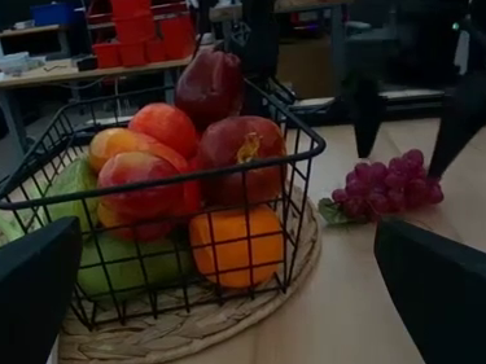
Question: Please report the distance between the fingertips and the large orange-red fruit at x=160, y=122.
1: 28.0 inches
2: 11.0 inches
3: 17.5 inches
4: 44.7 inches
Answer: 2: 11.0 inches

